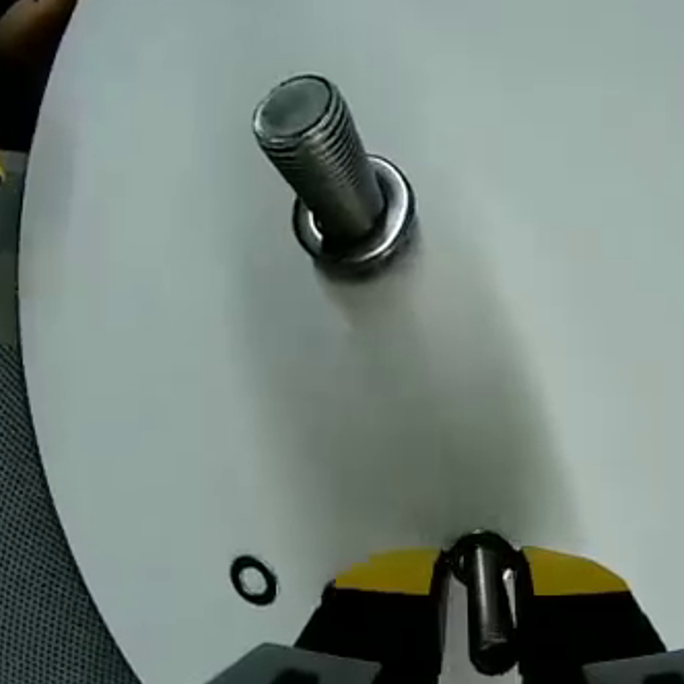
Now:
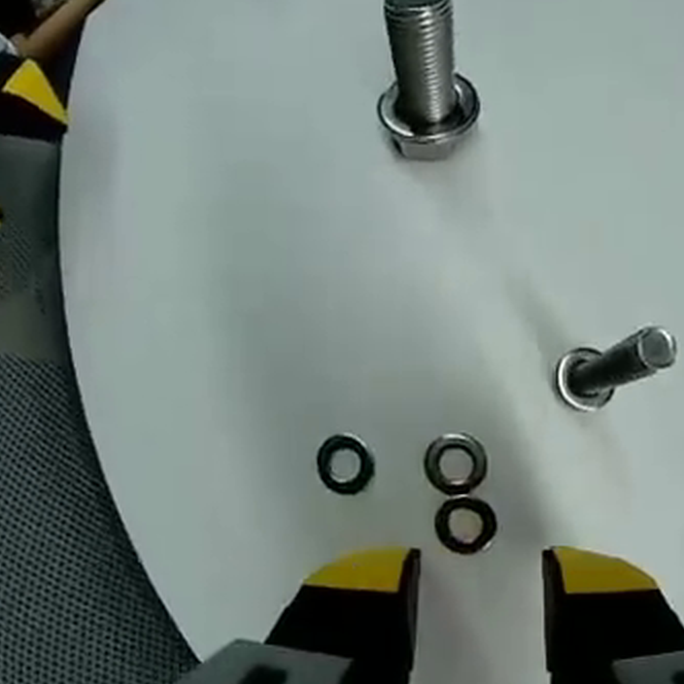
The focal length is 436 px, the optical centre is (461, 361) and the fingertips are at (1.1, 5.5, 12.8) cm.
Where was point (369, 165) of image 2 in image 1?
[292, 271]
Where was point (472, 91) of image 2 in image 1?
[412, 194]
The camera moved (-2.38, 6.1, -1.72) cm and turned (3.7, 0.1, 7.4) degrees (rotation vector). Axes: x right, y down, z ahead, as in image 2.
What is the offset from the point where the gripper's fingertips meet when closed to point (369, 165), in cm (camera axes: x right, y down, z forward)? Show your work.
In image 1: (292, 271)
Lens distortion: too large to triangulate
Depth ≈ 15.2 cm
Right of the camera ≈ -3.5 cm
Down from the camera ≈ -7.5 cm
Offset = (right, down, depth) - fingertips = (-3.5, -7.5, 15.2) - (1.1, 5.5, 12.8) = (-4.6, -13.0, 2.4) cm
Between the fingers? no
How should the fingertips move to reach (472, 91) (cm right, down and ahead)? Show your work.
In image 1: (412, 194)
Lens distortion: too large to triangulate
Depth ≈ 13.8 cm
Right of the camera ≈ 0.4 cm
Down from the camera ≈ -9.9 cm
Offset = (right, down, depth) - fingertips = (0.4, -9.9, 13.8) - (1.1, 5.5, 12.8) = (-0.7, -15.4, 1.0) cm
Between the fingers? no
